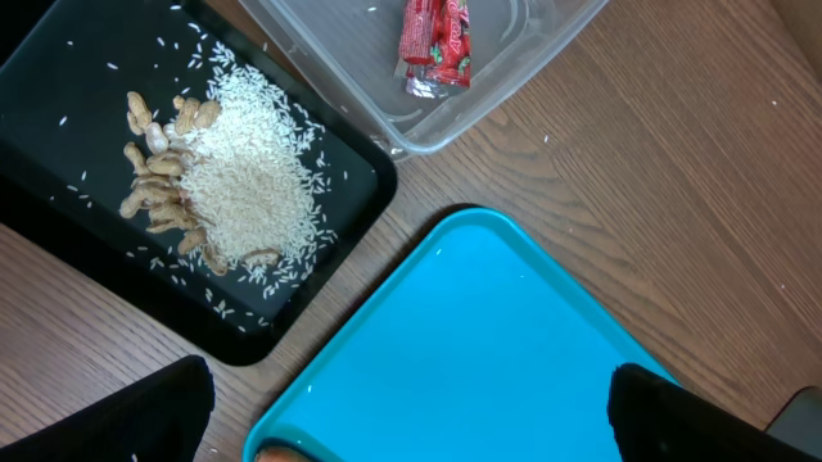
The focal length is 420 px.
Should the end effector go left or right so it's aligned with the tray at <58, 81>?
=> left
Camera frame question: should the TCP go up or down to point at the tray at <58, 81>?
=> up
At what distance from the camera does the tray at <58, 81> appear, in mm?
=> 285mm
